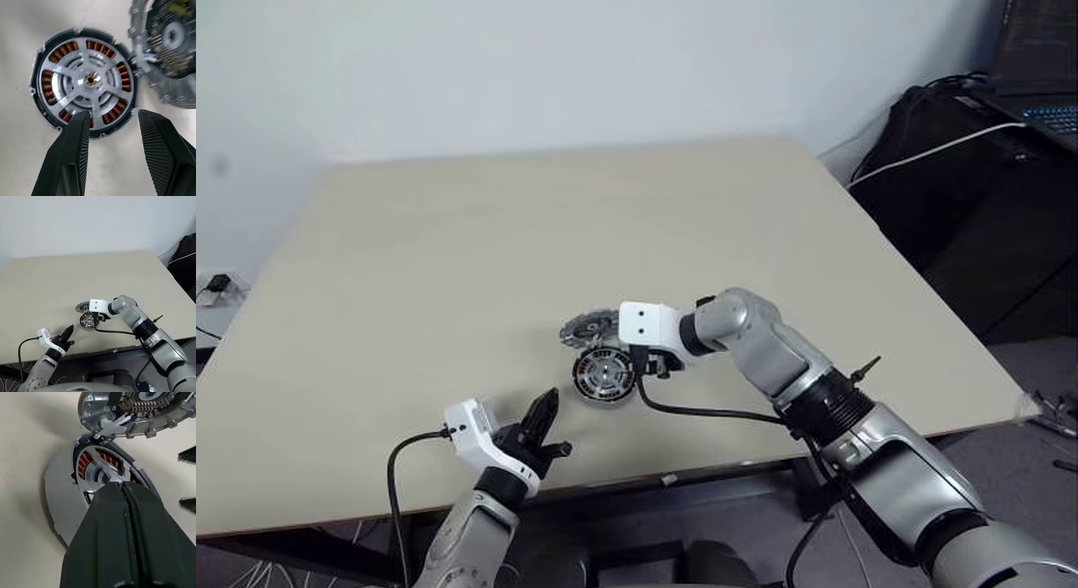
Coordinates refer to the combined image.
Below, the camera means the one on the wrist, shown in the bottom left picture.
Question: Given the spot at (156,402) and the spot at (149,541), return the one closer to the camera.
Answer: the spot at (149,541)

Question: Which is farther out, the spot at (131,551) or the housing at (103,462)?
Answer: the housing at (103,462)

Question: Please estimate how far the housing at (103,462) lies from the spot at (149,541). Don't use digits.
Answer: thirteen centimetres

